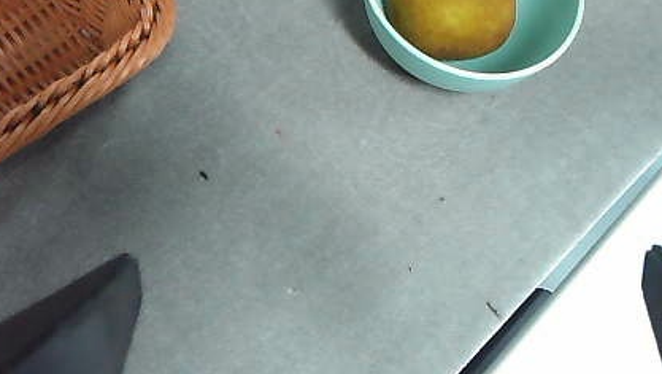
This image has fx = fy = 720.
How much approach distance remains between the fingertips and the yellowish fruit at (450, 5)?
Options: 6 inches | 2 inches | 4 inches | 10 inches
10 inches
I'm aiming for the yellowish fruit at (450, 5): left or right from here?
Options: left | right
right
